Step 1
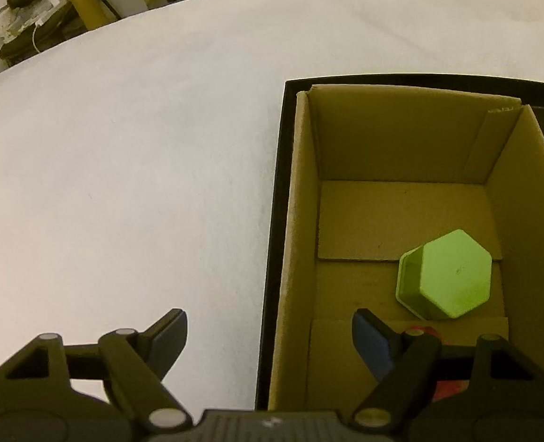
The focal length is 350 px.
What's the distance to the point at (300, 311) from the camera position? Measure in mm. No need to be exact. The depth is 173 mm.
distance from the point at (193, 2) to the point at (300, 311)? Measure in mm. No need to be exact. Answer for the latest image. They're about 624 mm apart.
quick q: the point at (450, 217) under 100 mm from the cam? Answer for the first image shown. Nope
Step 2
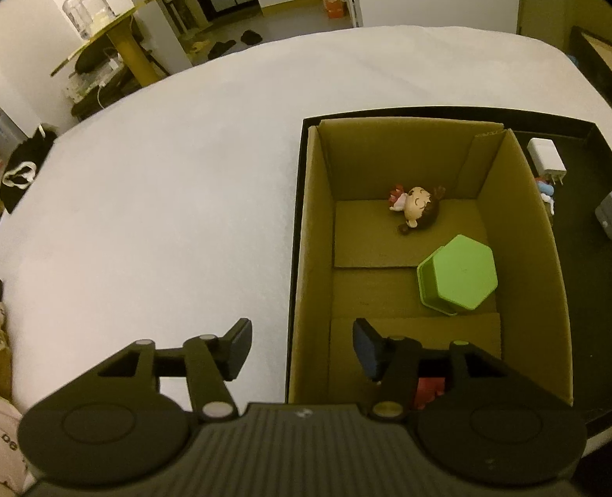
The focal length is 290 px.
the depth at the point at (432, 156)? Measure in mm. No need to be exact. Its depth is about 199 mm.
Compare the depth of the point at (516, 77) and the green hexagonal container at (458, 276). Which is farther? It's the point at (516, 77).
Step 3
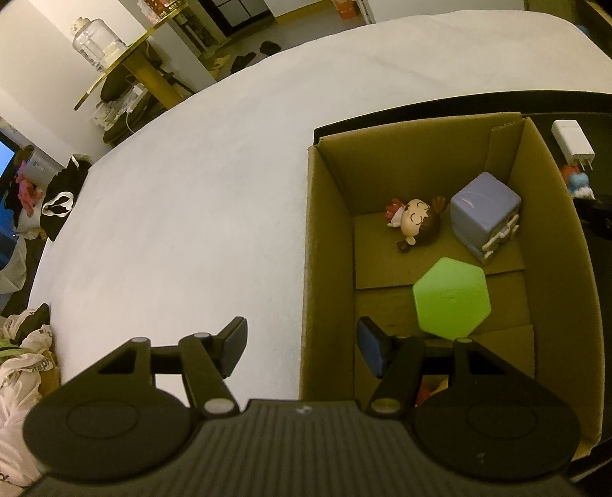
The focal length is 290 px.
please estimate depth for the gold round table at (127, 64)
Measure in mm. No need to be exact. Around 674 mm.
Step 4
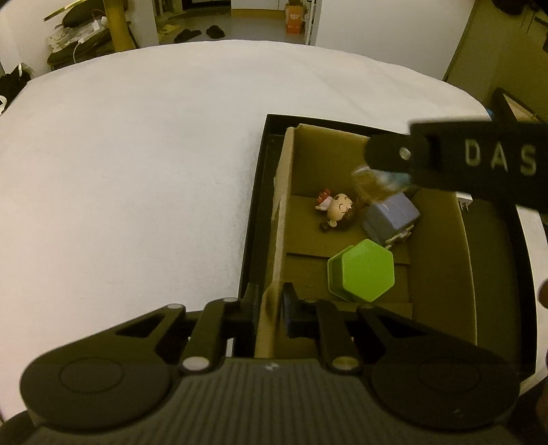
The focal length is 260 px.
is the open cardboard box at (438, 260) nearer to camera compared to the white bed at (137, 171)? Yep
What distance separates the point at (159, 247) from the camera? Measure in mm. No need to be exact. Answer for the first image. That's 289 mm.
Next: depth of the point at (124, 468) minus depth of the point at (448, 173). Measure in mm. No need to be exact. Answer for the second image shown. Looks like -177 mm.
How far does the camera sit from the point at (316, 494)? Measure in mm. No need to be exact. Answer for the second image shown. Maybe 35 mm.
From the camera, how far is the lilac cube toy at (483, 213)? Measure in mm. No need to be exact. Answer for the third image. Close to 156 mm.
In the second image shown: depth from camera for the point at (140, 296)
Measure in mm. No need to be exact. The depth is 287 mm.
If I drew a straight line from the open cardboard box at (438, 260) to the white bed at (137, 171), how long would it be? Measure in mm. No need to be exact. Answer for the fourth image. My estimate is 350 mm.
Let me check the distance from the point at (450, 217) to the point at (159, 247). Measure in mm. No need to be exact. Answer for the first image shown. Estimated: 234 mm.
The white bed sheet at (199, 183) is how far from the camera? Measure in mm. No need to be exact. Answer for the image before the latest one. 399 mm.
